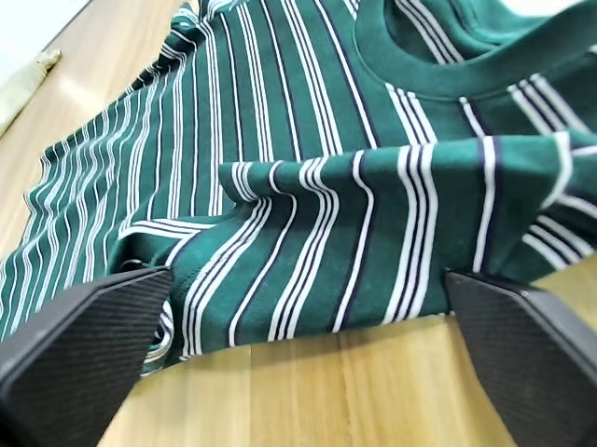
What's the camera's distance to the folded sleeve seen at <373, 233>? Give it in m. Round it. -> Roughly 0.09 m
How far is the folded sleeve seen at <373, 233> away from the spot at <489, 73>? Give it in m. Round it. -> Roughly 0.07 m
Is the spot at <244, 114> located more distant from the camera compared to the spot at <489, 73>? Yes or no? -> Yes
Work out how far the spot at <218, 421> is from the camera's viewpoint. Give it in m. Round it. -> Roughly 0.12 m
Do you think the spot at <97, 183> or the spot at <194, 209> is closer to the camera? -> The spot at <194, 209>
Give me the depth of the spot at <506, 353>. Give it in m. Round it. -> Roughly 0.06 m
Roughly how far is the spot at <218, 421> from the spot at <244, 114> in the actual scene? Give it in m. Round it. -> Roughly 0.17 m
